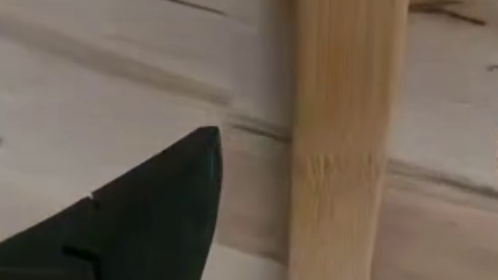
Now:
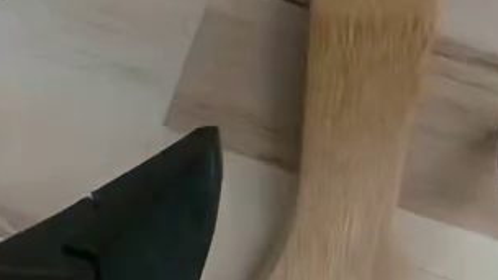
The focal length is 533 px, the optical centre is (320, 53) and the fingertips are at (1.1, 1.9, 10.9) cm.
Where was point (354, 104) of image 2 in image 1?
[328, 216]
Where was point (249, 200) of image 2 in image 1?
out of view
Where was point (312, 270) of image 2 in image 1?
out of view
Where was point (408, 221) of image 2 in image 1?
out of view
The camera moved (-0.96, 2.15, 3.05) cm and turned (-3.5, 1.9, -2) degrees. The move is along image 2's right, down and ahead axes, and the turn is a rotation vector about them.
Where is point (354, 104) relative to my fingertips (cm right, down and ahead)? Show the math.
Same point in image 1: (328, 216)
Lens distortion: small
Corrected for the turn = (328, 216) rotated by (3.5, -1.9, 2) degrees = (305, 181)
Shift in y = 181 - 104 = 77 px
Pixels from centre = 181 - 53 = 128 px
Depth = (focal length * move down - pixels from centre * move ahead) / shift = (533 * 2.15 - 128 * 3.05) / 77 = (1145.95 - 390.4) / 77 = 755.55 / 77 = 9.8 cm
Right of the camera = (x - centre x) * depth / focal length = (354 - 320) * 9.8 / 533 = 0.6 cm
Down from the camera = (y - centre y) * depth / focal length = (104 - 53) * 9.8 / 533 = 0.9 cm
Offset = (right, down, depth) - fingertips = (0.6, 0.9, 9.8) - (1.1, 1.9, 10.9) = (-0.5, -1.0, -1.1) cm
Would closing now pinch that exact spot? maybe
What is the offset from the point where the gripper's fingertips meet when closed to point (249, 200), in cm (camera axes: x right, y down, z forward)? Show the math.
Same point in image 1: out of view, so can't triangulate
Depth: about 11.3 cm
Right of the camera = (x - centre x) * depth / focal length = (249 - 320) * 11.3 / 533 = -1.5 cm
Down from the camera = (y - centre y) * depth / focal length = (200 - 53) * 11.3 / 533 = 3.1 cm
Offset = (right, down, depth) - fingertips = (-1.5, 3.1, 11.3) - (1.1, 1.9, 10.9) = (-2.6, 1.2, 0.4) cm
Would closing now pinch that exact spot? maybe
